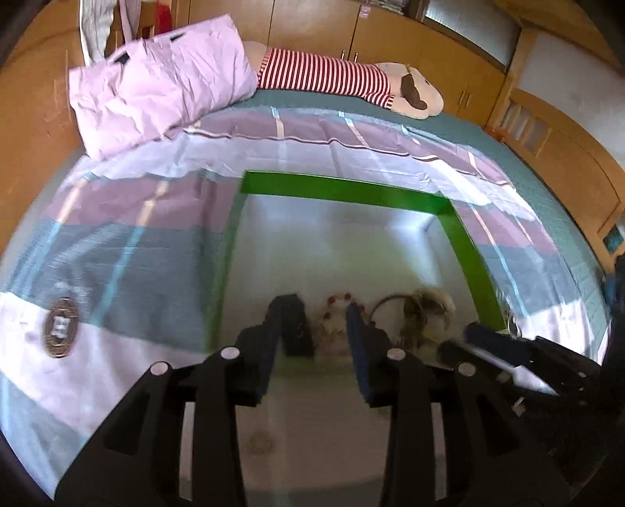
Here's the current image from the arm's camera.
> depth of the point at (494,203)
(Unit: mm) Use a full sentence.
From where the picture was taken, the point at (494,203) is about 474 millimeters away.
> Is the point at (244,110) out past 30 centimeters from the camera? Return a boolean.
True
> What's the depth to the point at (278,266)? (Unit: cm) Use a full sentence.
From where the picture was taken, the point at (278,266) is about 26.9 centimeters away.
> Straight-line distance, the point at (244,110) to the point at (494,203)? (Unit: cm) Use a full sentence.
The direct distance between the point at (244,110) and the point at (494,203) works out to 69.3 centimeters.
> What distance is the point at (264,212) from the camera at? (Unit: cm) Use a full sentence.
In camera coordinates, the point at (264,212) has a depth of 30.4 centimeters.
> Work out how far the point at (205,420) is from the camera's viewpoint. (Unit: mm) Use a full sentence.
The point at (205,420) is at a depth of 46 millimeters.
